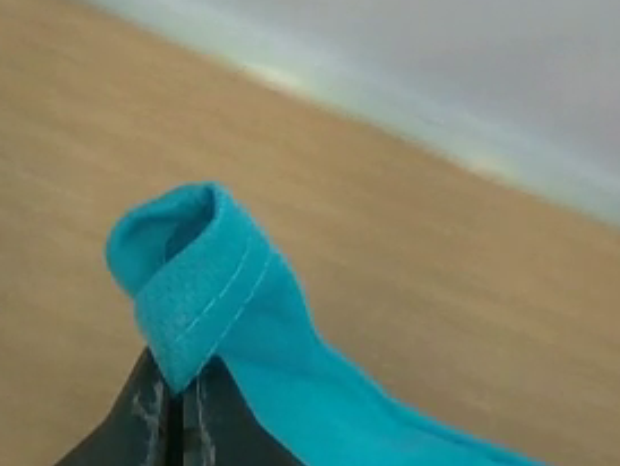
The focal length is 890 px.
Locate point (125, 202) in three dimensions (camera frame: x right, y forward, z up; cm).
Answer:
(-12.5, 59.1, 2.1)

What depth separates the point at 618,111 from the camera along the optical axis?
65.6 cm

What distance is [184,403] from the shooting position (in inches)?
4.55

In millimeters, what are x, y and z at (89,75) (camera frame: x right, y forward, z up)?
(-155, 615, 111)

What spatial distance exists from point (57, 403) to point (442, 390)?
10.30 inches

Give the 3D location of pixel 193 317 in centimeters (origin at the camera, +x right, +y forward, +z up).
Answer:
(-1.8, 13.4, -1.3)

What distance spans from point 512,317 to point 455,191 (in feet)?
0.335

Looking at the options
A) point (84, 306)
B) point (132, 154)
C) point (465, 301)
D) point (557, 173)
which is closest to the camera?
point (84, 306)

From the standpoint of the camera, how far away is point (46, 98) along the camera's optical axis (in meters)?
0.598

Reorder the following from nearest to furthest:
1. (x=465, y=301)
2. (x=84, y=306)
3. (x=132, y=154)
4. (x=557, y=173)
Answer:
(x=84, y=306) < (x=132, y=154) < (x=465, y=301) < (x=557, y=173)

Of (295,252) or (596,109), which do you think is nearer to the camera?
(295,252)

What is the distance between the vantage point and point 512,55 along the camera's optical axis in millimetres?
632

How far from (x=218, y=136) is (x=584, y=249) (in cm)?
29.4

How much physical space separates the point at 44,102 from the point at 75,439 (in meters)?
0.230

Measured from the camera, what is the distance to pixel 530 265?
26.92 inches

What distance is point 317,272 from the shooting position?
0.622 m

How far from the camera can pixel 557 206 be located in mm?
710

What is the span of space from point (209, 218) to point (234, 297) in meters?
0.015

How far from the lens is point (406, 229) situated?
0.658 meters

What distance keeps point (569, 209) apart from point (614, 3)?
189mm

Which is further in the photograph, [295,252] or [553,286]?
[553,286]

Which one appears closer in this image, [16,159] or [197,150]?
[16,159]

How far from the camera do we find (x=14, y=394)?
523mm
